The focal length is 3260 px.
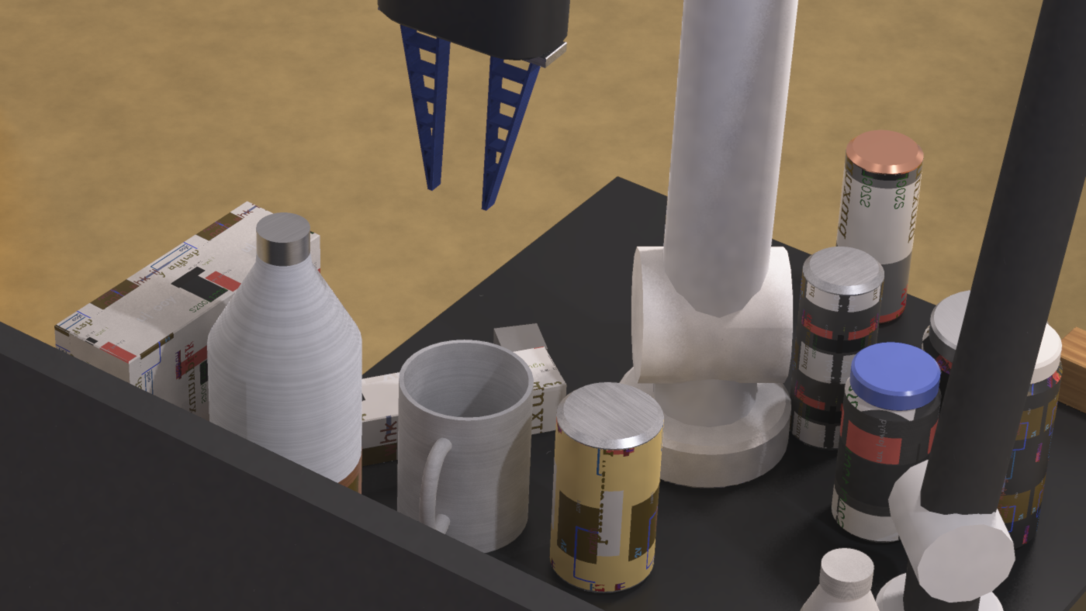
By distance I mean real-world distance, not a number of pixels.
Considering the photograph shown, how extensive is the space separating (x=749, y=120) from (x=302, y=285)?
0.321m

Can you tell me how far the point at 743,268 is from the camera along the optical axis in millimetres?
2055

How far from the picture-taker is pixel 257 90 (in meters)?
3.662

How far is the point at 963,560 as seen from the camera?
192.9 centimetres

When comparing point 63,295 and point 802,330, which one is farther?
point 63,295

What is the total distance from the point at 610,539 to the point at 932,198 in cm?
158.3

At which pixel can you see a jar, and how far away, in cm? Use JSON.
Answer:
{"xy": [883, 433], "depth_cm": 203.8}

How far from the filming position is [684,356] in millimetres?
2083

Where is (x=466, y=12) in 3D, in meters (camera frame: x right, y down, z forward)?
(-0.039, -0.149, 1.655)

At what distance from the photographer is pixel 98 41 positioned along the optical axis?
3736 mm

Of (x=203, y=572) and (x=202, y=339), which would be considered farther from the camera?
(x=202, y=339)

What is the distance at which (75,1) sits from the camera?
3808 mm

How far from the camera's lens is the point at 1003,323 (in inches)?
72.67

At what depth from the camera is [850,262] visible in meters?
2.116

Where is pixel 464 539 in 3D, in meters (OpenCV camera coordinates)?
(-0.050, 0.148, 2.063)

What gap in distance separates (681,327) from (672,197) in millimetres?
89

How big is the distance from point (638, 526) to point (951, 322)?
0.879ft

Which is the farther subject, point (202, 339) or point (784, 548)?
point (784, 548)
